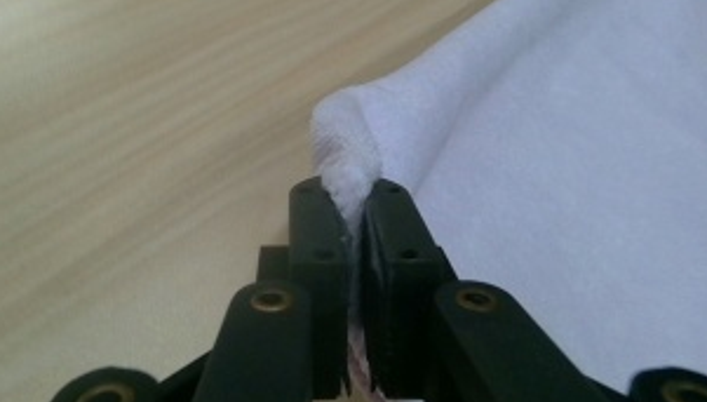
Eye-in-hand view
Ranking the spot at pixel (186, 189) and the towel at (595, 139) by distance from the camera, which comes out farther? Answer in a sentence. Of the two, the spot at pixel (186, 189) and the towel at (595, 139), the farther is the towel at (595, 139).
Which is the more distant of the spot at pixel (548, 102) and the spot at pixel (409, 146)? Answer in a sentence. For the spot at pixel (548, 102) versus the spot at pixel (409, 146), the deeper object is the spot at pixel (548, 102).
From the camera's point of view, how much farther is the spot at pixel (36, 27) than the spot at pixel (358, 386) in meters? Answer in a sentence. From the camera, the spot at pixel (36, 27) is more distant than the spot at pixel (358, 386) by 0.028 m.
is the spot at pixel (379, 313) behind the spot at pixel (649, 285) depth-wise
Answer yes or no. No
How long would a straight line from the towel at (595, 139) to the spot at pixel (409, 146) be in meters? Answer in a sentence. The direct distance between the towel at (595, 139) and the spot at pixel (409, 146) works out to 0.096 m.
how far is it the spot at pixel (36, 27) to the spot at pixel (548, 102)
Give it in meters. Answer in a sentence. The spot at pixel (36, 27) and the spot at pixel (548, 102) are 0.198 m apart.
